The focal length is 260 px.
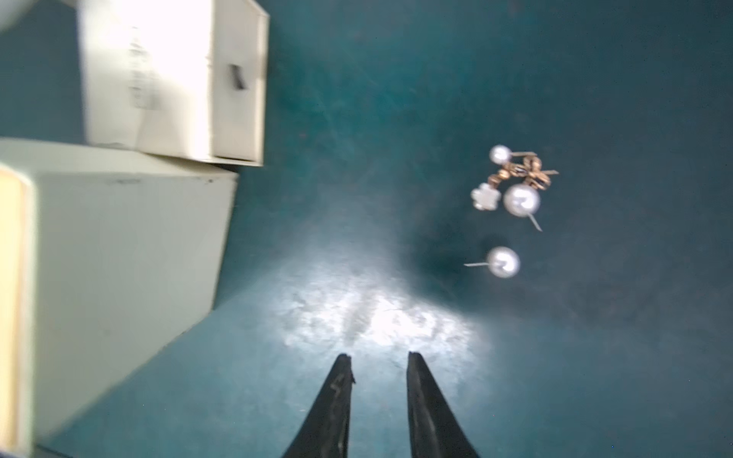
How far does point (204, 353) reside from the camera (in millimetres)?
184

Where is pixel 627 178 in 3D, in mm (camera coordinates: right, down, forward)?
(116, -20, 114)

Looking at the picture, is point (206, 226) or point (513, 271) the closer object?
point (513, 271)

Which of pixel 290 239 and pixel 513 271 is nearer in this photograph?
pixel 513 271

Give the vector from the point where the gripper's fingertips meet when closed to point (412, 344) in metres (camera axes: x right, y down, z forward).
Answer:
(0.025, 0.012, 0.050)

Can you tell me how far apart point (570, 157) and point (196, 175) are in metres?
0.179

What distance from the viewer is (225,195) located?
154 mm

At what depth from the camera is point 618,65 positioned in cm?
11.1

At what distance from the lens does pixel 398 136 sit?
0.445 ft

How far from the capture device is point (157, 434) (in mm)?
205

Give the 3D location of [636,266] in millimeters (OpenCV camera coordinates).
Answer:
(122, 17, 117)

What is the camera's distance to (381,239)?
0.143m

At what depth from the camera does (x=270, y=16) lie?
0.477 ft

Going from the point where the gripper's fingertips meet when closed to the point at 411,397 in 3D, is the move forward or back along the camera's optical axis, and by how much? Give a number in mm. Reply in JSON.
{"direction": "back", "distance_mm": 19}

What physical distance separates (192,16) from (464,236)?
159 millimetres

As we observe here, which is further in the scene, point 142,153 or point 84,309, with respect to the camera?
point 142,153

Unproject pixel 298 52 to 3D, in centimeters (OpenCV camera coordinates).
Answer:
(-3.9, -9.1, 14.4)

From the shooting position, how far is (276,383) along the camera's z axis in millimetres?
171

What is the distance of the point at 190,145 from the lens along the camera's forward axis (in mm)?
122

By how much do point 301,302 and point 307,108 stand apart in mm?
108

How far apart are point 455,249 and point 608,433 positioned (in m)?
0.111

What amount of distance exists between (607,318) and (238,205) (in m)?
0.206

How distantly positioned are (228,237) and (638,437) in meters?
0.242

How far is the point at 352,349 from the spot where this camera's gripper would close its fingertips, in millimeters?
63

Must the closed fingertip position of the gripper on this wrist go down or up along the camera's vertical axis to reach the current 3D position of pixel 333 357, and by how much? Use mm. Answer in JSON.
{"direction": "down", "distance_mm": 25}
